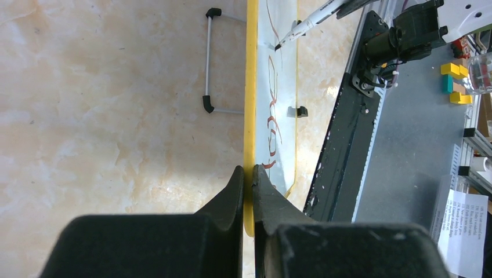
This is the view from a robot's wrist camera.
Question: Does the direction the gripper faces take it within 4 centimetres of the marker seen at (311, 20)?
1. Yes 2. No
Answer: 2

Question: How much approach distance remains between the fingertips and the marker seen at (311, 20)?
1. 27 centimetres 2. 18 centimetres 3. 12 centimetres 4. 40 centimetres
Answer: 3

